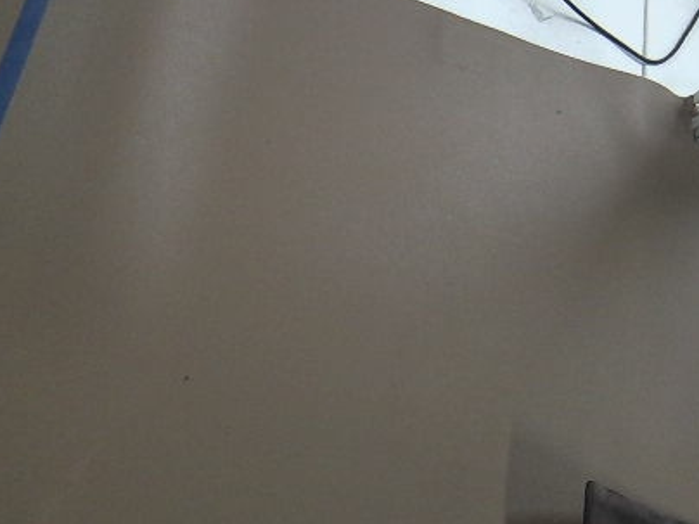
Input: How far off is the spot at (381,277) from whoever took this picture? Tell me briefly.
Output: Maybe 15.6 inches.
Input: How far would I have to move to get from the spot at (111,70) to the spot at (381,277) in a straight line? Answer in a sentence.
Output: I'd say 6.4 inches.
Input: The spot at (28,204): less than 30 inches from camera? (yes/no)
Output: yes
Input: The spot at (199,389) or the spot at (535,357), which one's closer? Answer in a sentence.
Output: It looks like the spot at (199,389) is nearer.
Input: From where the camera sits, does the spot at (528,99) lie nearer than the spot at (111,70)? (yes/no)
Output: no
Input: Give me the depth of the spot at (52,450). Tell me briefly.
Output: Depth: 12.9 inches.
